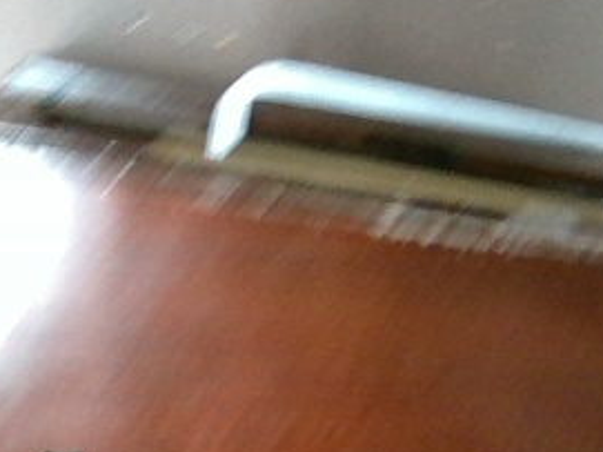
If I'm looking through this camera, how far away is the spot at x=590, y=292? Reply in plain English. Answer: Roughly 11.0 inches from the viewpoint.
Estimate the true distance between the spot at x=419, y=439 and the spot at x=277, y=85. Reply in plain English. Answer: approx 5.2 inches
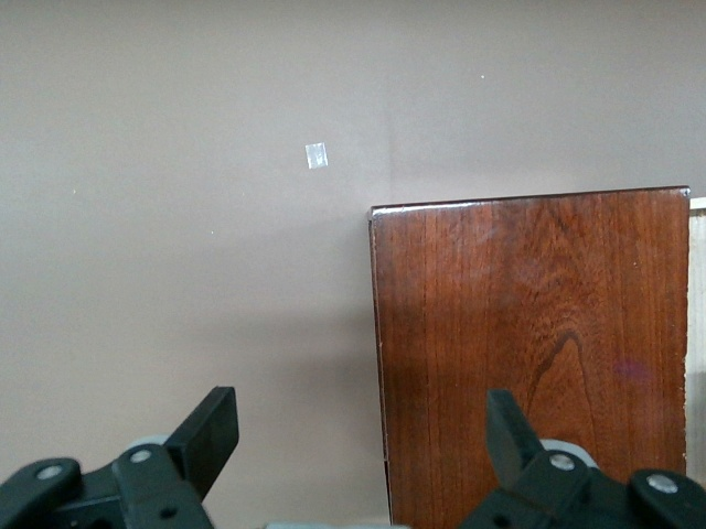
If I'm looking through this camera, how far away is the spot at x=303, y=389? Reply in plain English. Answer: Roughly 22.4 inches from the viewpoint.
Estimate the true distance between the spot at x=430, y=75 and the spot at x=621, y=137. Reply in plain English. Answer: approx 10.0 inches
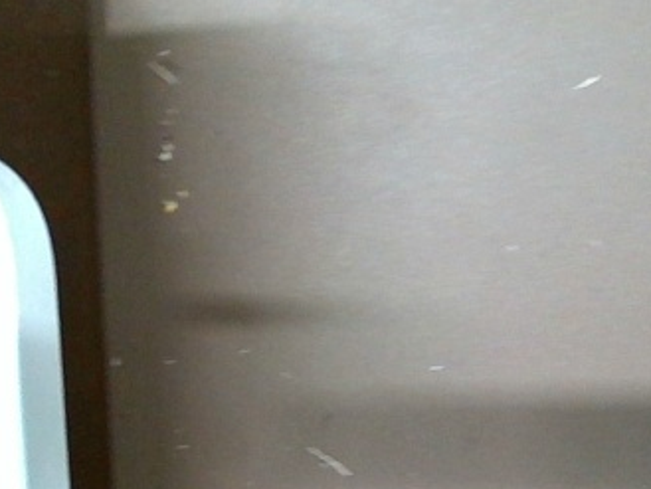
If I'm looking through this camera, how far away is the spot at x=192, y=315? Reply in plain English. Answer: Roughly 10.7 inches from the viewpoint.
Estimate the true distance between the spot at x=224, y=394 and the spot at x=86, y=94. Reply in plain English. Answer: approx 4.5 inches
